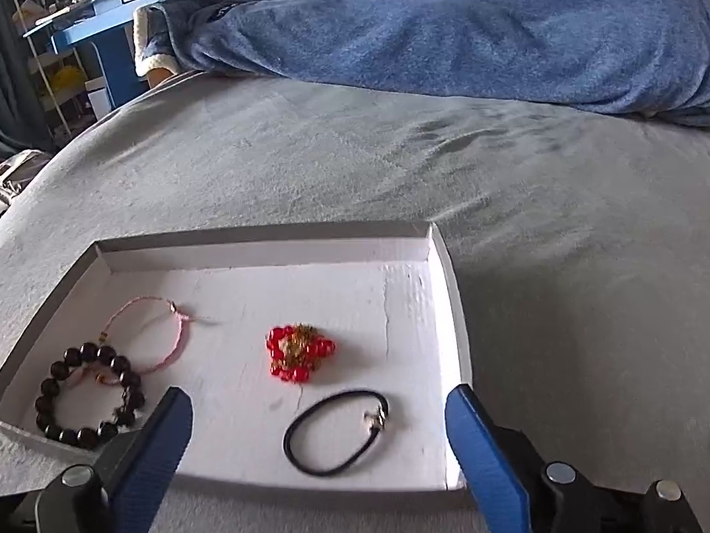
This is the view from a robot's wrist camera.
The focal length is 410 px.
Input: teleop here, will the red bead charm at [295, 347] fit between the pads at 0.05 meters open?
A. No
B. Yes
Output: B. Yes
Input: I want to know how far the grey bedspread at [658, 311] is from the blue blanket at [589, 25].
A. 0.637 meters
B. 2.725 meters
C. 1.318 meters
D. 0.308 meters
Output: A. 0.637 meters
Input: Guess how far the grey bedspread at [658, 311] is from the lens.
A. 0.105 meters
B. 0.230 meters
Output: B. 0.230 meters
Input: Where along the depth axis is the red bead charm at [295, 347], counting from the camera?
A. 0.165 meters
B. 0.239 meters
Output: B. 0.239 meters
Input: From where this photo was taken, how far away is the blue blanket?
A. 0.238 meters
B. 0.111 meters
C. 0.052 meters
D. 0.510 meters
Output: D. 0.510 meters
